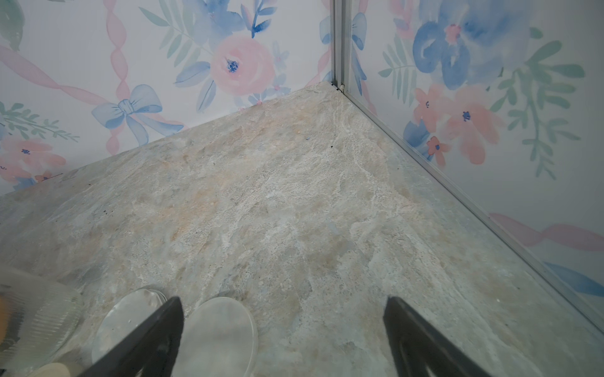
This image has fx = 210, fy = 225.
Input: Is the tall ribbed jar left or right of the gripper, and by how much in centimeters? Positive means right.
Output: -27.8
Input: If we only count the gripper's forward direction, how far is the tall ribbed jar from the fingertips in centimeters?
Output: 9.1
